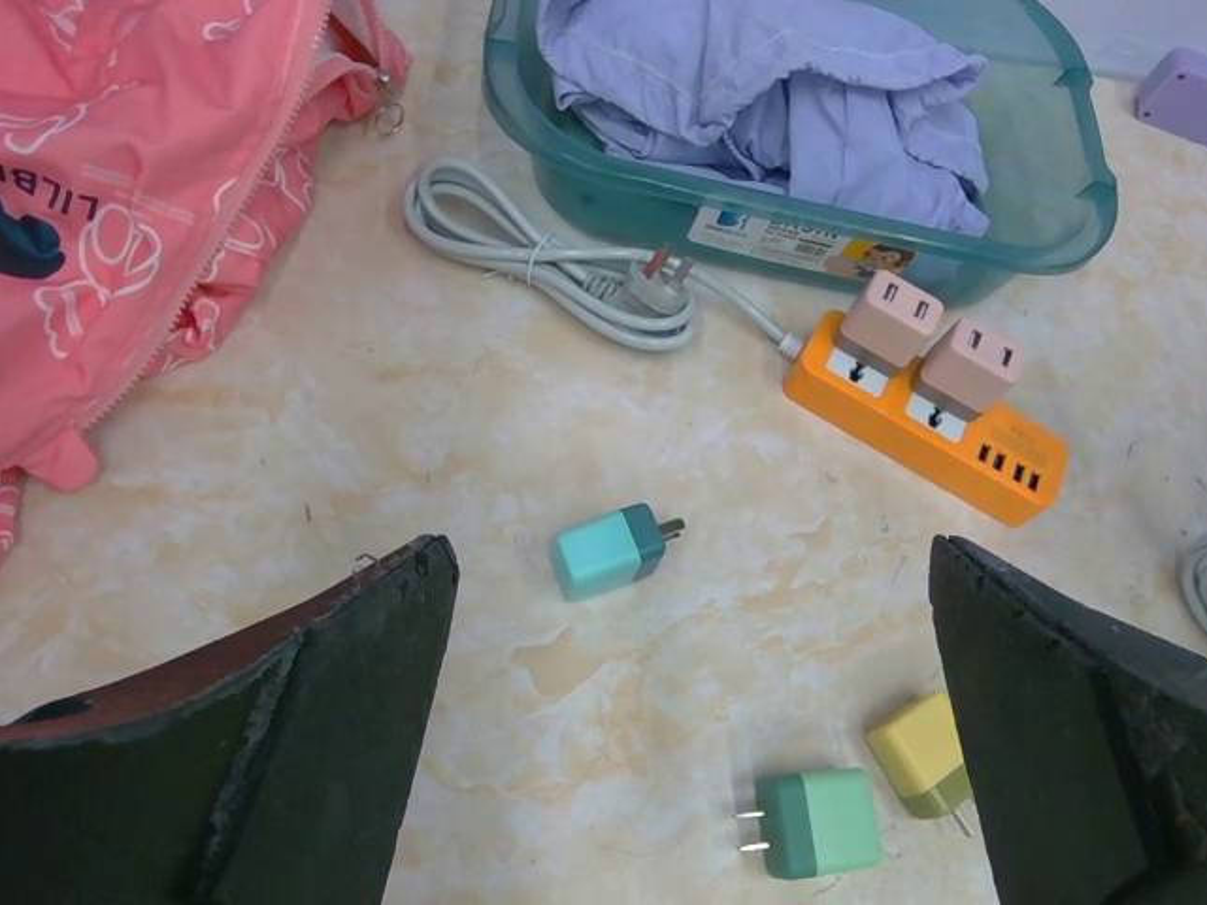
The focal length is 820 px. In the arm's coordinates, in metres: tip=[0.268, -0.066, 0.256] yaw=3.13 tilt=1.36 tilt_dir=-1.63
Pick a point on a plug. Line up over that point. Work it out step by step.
Plug: pixel (613, 547)
Where the gripper would land: (579, 748)
Gap right in the picture ≈ 0.006 m
Gap up in the picture ≈ 0.078 m
Picture right, in the arm's axes = (cos(yaw), sin(yaw)) = (cos(3.13), sin(3.13)) = (-1.000, 0.012)
Picture up, in the arm's axes = (-sin(yaw), cos(yaw)) = (-0.012, -1.000)
Move = gap right * picture right + gap up * picture up = 0.006 * (-1.000, 0.012) + 0.078 * (-0.012, -1.000) = (-0.007, -0.078) m
Goal = tip + move = (0.268, -0.066) + (-0.007, -0.078) = (0.261, -0.144) m
Length of the move = sqrt((-0.007)^2 + (-0.078)^2) = 0.078 m
Lined up already (within 0.02 m)? 0.078 >= 0.02, so no
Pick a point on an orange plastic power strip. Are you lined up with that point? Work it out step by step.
Orange plastic power strip: pixel (1002, 470)
Where the gripper would land: (579, 748)
Gap right in the picture ≈ 0.214 m
Gap up in the picture ≈ 0.144 m
Picture right, in the arm's axes = (cos(yaw), sin(yaw)) = (cos(3.13), sin(3.13)) = (-1.000, 0.012)
Picture up, in the arm's axes = (-sin(yaw), cos(yaw)) = (-0.012, -1.000)
Move = gap right * picture right + gap up * picture up = 0.214 * (-1.000, 0.012) + 0.144 * (-0.012, -1.000) = (-0.216, -0.141) m
Goal = tip + move = (0.268, -0.066) + (-0.216, -0.141) = (0.052, -0.207) m
Length of the move = sqrt((-0.216)^2 + (-0.141)^2) = 0.258 m
Lined up (within 0.02 m)? 0.258 >= 0.02, so no
